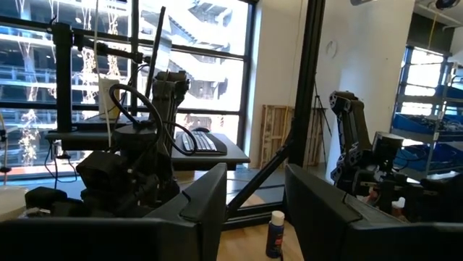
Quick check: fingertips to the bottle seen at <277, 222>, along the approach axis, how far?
31.4 centimetres
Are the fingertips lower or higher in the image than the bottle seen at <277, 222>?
Higher
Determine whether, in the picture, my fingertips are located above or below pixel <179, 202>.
Above
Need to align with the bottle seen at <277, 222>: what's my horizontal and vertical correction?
Right by 8.3 centimetres; down by 29.9 centimetres
